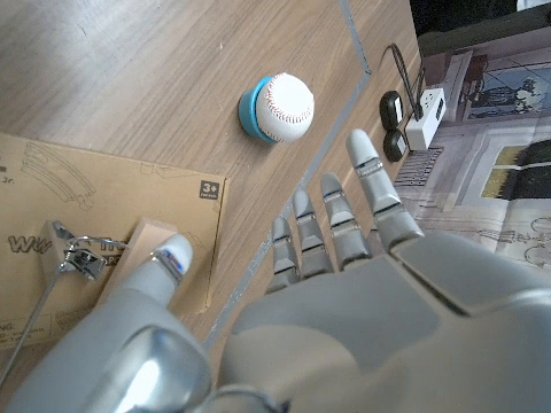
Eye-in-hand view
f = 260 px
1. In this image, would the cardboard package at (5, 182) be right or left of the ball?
left
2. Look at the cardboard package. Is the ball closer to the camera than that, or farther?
farther
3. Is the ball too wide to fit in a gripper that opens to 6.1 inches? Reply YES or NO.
NO
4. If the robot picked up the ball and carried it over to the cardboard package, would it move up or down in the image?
down
